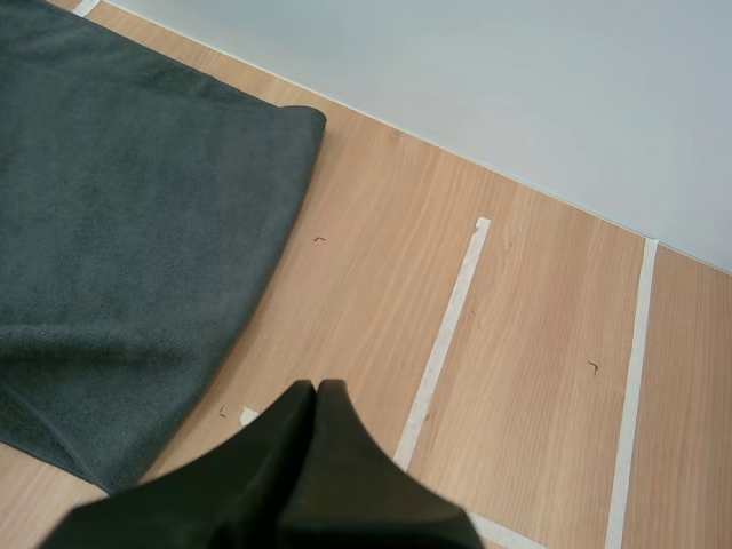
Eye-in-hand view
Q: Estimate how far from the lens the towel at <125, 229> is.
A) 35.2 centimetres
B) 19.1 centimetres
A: A
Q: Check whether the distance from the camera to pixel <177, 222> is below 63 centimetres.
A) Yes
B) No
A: A
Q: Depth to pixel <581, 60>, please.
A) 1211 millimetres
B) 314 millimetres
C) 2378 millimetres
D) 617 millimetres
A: B
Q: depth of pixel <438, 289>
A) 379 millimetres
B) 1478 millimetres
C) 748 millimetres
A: A
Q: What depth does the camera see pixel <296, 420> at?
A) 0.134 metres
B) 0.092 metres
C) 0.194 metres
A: B
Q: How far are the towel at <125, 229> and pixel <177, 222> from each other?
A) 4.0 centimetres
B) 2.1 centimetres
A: A
